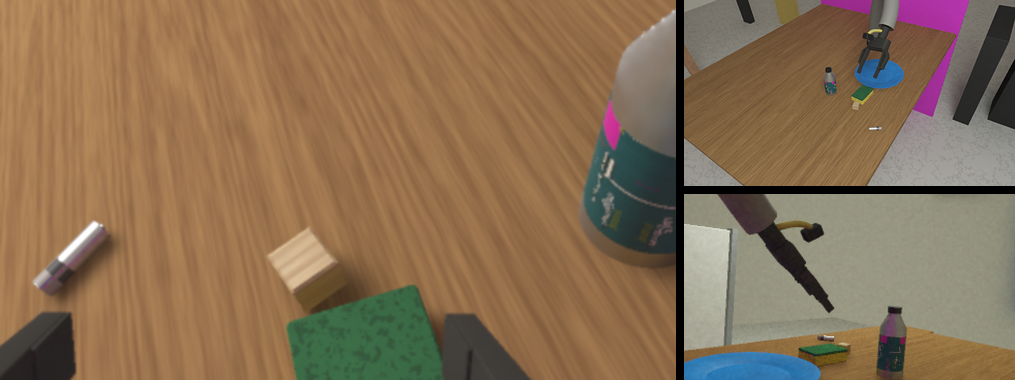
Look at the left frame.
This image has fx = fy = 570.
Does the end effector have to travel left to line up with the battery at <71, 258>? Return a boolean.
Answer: true
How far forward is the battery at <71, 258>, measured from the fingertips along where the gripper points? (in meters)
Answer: 0.193 meters
